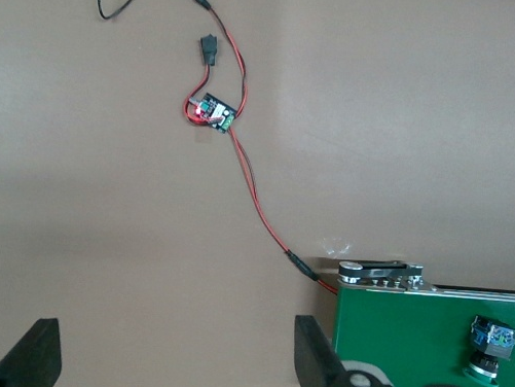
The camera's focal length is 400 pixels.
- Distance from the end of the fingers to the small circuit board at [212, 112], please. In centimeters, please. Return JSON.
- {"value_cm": 39.7}
